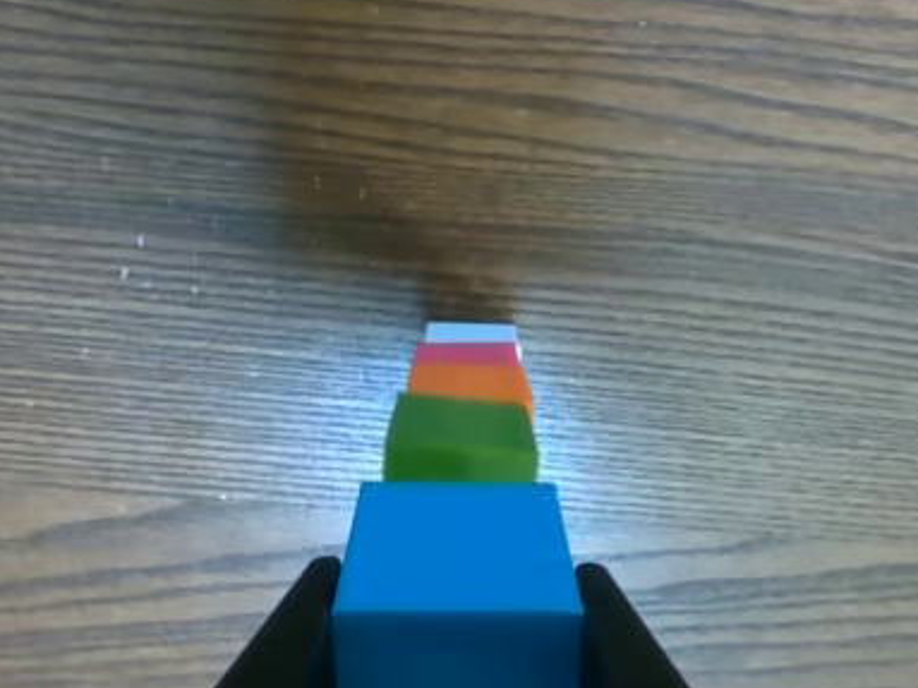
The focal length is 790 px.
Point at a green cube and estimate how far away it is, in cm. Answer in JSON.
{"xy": [459, 439], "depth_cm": 13.2}
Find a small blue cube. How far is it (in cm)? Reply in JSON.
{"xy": [459, 610], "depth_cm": 8.5}
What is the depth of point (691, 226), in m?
0.22
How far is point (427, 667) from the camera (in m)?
0.09
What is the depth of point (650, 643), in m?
0.08
